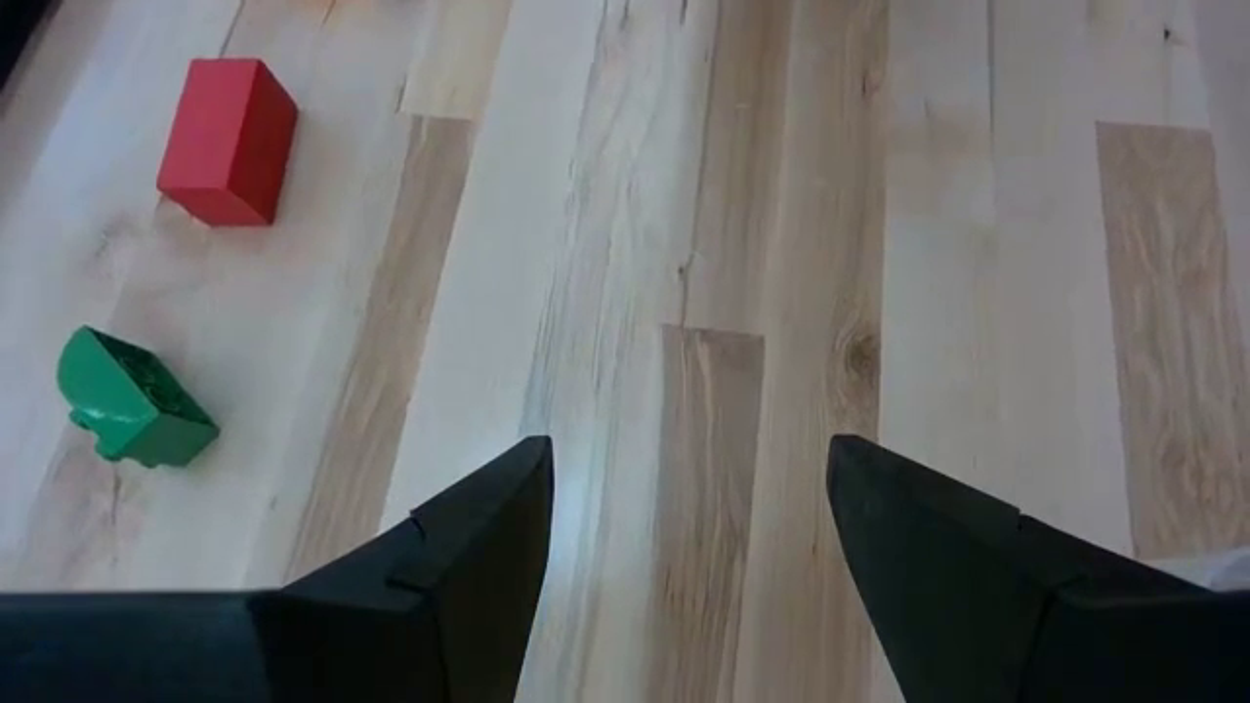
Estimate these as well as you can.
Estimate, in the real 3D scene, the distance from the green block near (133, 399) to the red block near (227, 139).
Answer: 10.5 cm
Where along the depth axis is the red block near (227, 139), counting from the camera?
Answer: 24.3 cm
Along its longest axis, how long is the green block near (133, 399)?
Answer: 5.7 cm
